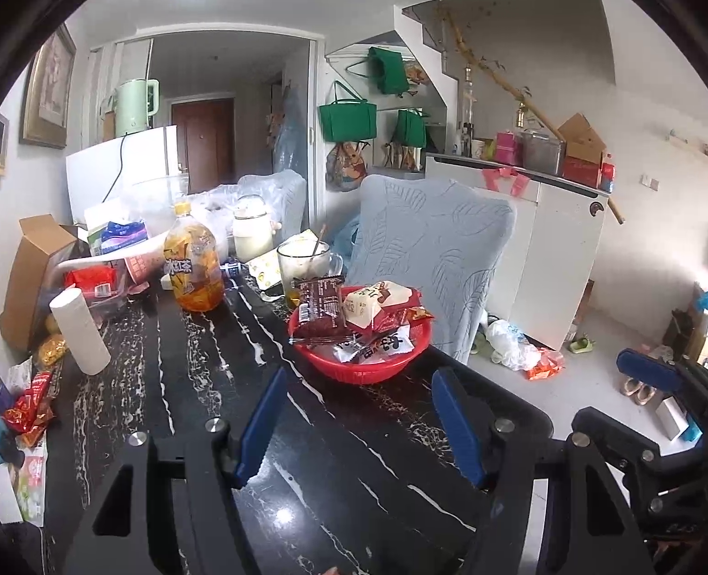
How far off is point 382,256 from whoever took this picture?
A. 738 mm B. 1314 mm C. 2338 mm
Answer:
A
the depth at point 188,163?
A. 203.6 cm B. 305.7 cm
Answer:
B
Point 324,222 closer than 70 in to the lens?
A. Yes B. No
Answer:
B
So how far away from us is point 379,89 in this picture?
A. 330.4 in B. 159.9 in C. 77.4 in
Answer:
C
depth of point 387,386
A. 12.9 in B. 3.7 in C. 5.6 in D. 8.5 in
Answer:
A
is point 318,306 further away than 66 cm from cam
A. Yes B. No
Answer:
B
